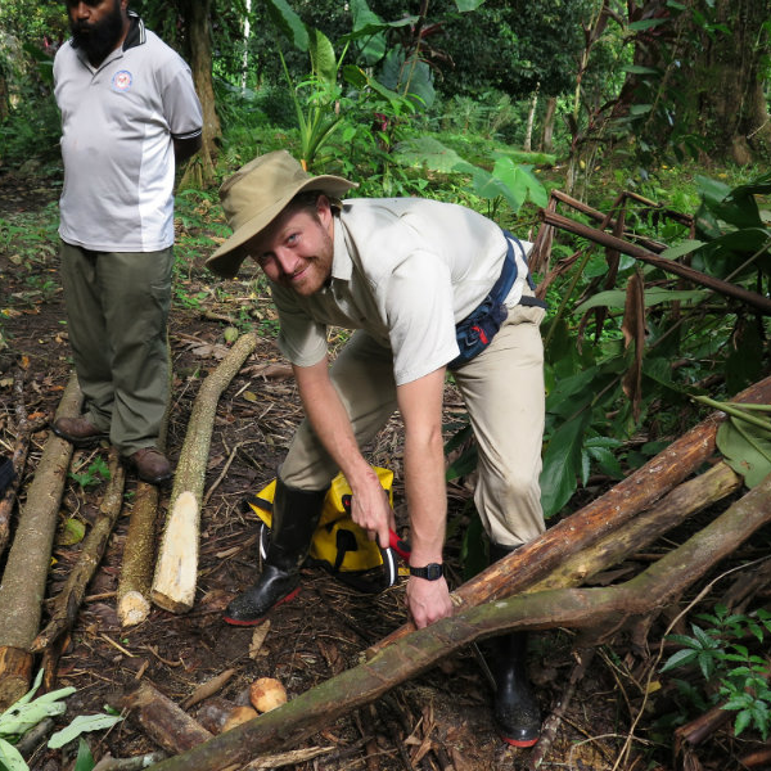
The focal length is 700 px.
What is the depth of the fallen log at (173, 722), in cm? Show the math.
Edges: (129, 693), (194, 747)
Physical size ≈ 25.7 cm
Apparent size = √((194 - 129)² + (747 - 693)²) = 85 px
Distance from the camera = focal length × physical size / apparent size = 700 × 25.7 / 85 = 211.6 cm
